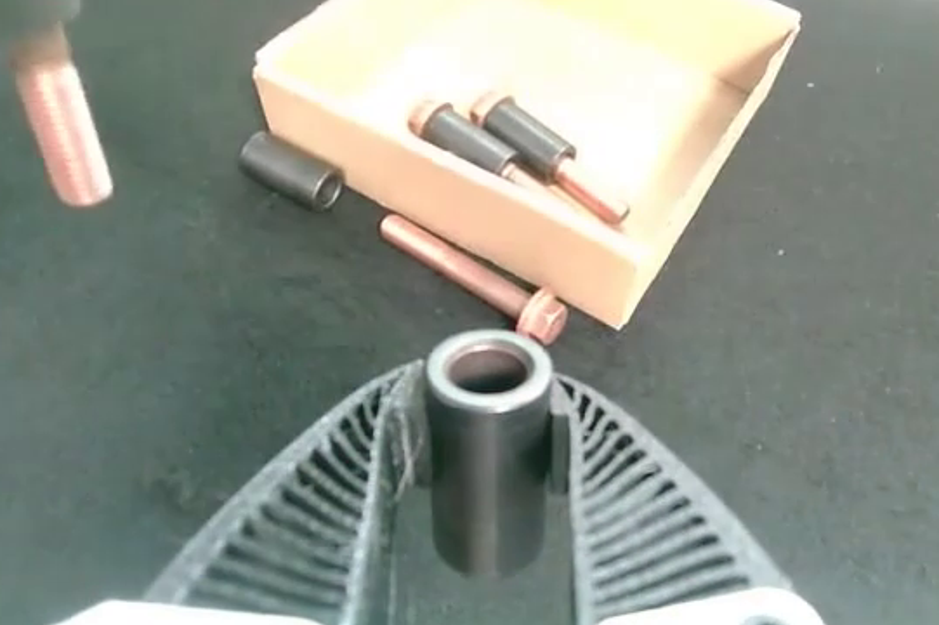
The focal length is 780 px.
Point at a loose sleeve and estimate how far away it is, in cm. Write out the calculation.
Location: (292, 169)
Edges: (244, 147), (338, 197)
Apparent span = sqrt((338 - 244)^2 + (197 - 147)^2) = 106 px
True span ≈ 3.8 cm
Depth = focal length * true span / apparent span = 780 * 3.8 / 106 = 28.0 cm
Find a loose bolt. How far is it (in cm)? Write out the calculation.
Location: (466, 271)
Edges: (382, 235), (563, 327)
Apparent span = sqrt((563 - 382)^2 + (327 - 235)^2) = 203 px
True span ≈ 7.4 cm
Depth = focal length * true span / apparent span = 780 * 7.4 / 203 = 28.4 cm
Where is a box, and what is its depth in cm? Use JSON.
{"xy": [483, 224], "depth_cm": 26.7}
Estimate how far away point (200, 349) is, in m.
0.250
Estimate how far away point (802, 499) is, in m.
0.240
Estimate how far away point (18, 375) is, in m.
0.239
